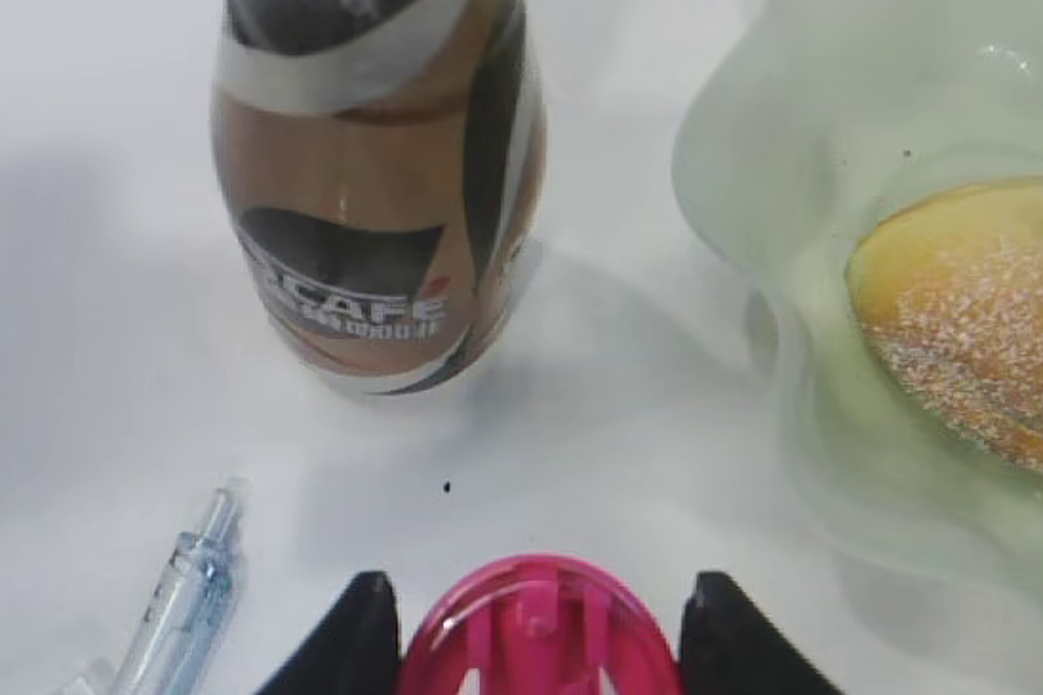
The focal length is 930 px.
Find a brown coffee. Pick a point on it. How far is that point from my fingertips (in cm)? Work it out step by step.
Where the fingertips would meet: at (536, 599), depth ≈ 12.1 cm
Brown coffee: at (379, 120), depth ≈ 12.7 cm
Forward = object depth − fingertip depth = 12.7 − 12.1 = 0.6 cm
Right of the fingertips ≈ -2.1 cm
Down from the fingertips ≈ -6.4 cm
Straight-line distance = √(forward² + right² + down²) = √(0.6² + (-2.1)² + (-6.4)²) = 6.8 cm
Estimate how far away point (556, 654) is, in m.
0.108
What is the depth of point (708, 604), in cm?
10.5
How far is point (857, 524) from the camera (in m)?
0.235
